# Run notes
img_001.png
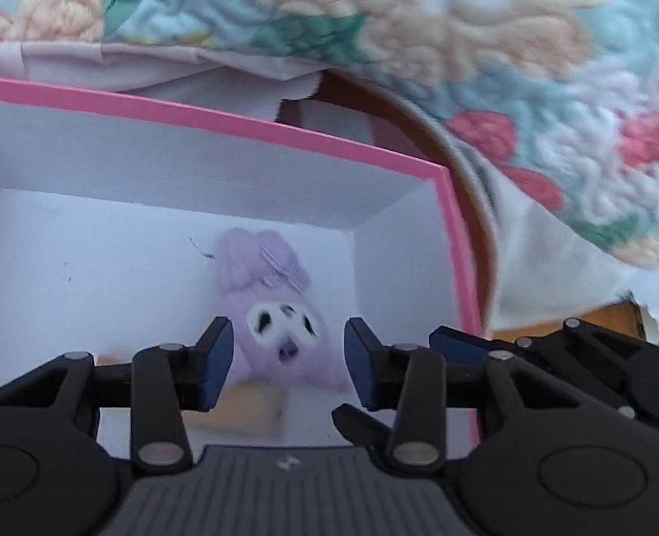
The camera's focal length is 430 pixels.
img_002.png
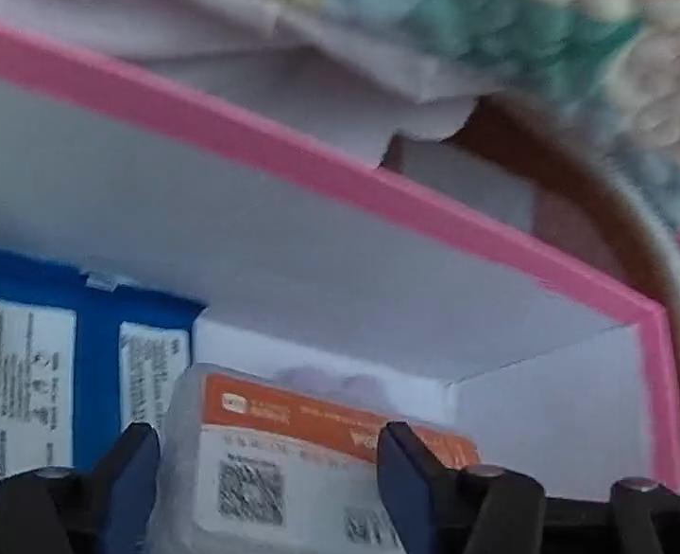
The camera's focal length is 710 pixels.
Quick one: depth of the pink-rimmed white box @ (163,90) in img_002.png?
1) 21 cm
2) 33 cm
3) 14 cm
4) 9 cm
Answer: 3
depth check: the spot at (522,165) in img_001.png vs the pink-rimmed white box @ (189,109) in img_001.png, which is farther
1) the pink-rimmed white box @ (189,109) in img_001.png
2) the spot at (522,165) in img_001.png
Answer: 2
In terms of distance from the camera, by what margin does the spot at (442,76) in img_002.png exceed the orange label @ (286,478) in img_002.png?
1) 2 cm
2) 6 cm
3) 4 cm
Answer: 2
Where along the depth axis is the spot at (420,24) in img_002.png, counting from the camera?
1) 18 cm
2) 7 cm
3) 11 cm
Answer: 1
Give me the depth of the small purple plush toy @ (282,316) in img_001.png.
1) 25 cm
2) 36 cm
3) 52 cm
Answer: 1
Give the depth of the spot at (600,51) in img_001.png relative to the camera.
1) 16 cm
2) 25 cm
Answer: 1
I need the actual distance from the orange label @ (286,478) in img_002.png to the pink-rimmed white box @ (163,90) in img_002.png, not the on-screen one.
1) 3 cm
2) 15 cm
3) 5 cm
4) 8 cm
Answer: 4
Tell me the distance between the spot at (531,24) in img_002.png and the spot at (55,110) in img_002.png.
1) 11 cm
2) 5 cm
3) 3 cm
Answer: 1
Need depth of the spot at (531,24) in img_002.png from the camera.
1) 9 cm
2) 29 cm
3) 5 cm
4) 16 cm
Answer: 4
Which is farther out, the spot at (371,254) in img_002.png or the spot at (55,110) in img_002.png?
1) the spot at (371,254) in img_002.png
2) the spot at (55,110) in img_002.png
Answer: 1
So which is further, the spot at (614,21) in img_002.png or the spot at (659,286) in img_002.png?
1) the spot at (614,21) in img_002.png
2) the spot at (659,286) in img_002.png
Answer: 2
